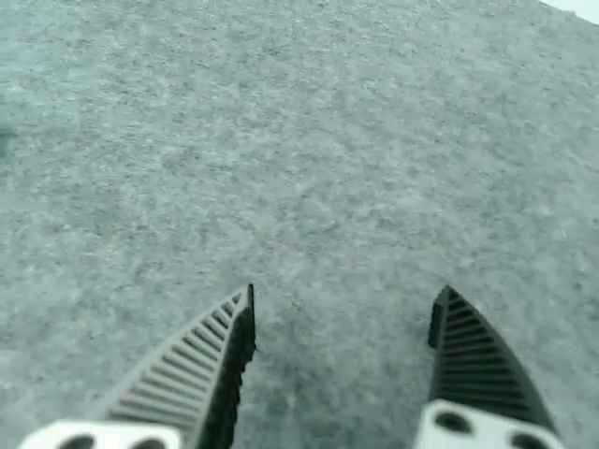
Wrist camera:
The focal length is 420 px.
Find which of pixel x=189, y=233 and pixel x=526, y=227 lies farther from the camera. Answer in a sentence. Answer: Between pixel x=189, y=233 and pixel x=526, y=227, the object deeper in the scene is pixel x=526, y=227.
Distance from camera to pixel x=377, y=137 minus distance to pixel x=147, y=164: what is it? Give it in metres. Answer in a sentence. Answer: Measured from the camera, pixel x=377, y=137 sits behind pixel x=147, y=164 by 0.032 meters.
Which one's further back, pixel x=518, y=291 or pixel x=243, y=104? Answer in a sentence. Answer: Given pixel x=518, y=291 and pixel x=243, y=104, the farther one from the lens is pixel x=243, y=104.
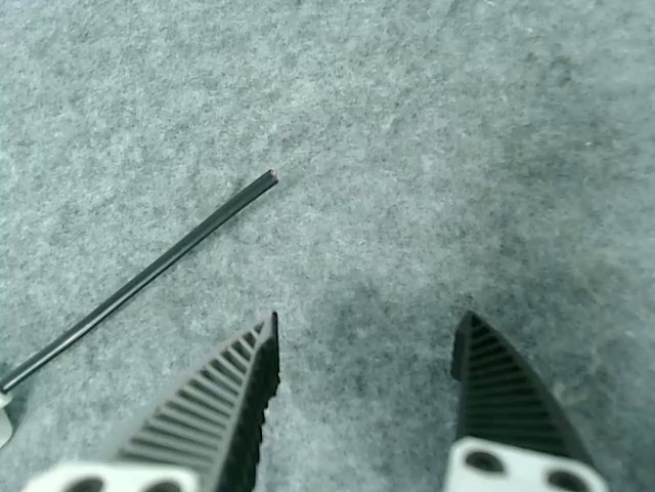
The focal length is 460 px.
Find which of pixel x=44, y=78 and pixel x=397, y=212 lies farther from the camera. Answer in a sentence. Answer: Between pixel x=44, y=78 and pixel x=397, y=212, the object deeper in the scene is pixel x=44, y=78.
Which one's further back, pixel x=6, y=93 or pixel x=398, y=372? Answer in a sentence. Answer: Given pixel x=6, y=93 and pixel x=398, y=372, the farther one from the lens is pixel x=6, y=93.
